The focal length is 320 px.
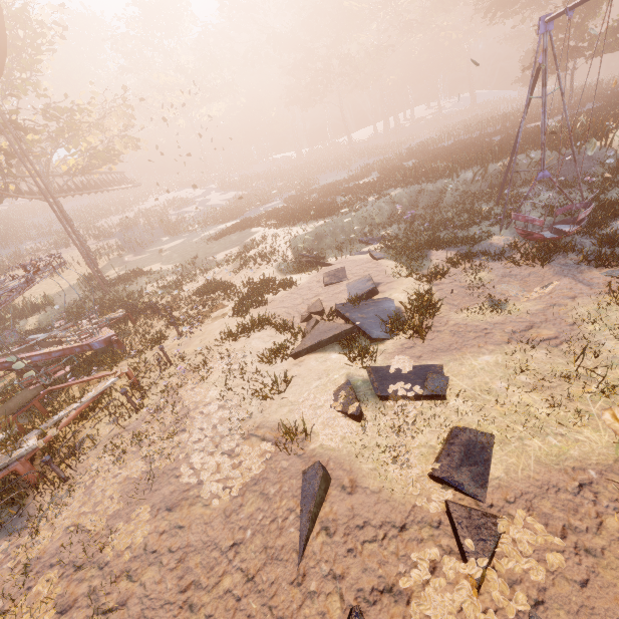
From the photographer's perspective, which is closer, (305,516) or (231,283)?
(305,516)

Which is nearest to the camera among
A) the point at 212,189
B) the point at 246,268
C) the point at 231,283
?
the point at 231,283

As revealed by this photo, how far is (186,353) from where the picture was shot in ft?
34.1

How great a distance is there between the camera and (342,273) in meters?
13.6

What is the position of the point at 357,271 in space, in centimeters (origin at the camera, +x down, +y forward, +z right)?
(-158, 1334, 200)

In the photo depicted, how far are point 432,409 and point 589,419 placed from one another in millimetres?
2295

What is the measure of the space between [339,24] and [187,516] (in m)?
61.3

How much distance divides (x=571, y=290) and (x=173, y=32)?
209 ft

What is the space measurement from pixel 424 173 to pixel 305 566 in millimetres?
23744

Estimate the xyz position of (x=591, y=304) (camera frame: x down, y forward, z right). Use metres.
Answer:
(-0.11, 7.27, 6.40)

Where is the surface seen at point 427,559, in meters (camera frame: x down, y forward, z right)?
(3.15, 4.00, 1.49)

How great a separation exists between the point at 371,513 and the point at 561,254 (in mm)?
9842

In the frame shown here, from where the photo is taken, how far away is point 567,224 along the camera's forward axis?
10918 millimetres

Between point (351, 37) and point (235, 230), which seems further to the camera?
point (351, 37)

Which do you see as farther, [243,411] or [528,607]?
[243,411]

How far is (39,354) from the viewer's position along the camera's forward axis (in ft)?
37.1

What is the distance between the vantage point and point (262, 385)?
26.7ft

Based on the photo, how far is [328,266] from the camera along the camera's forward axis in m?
15.0

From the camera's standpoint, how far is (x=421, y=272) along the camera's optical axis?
11.4 meters

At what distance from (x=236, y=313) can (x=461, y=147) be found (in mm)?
26133

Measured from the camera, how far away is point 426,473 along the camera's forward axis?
196 inches

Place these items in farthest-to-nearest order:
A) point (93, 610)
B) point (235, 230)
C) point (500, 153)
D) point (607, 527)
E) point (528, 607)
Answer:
point (235, 230)
point (500, 153)
point (93, 610)
point (607, 527)
point (528, 607)

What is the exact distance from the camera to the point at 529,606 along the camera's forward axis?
11.0 ft
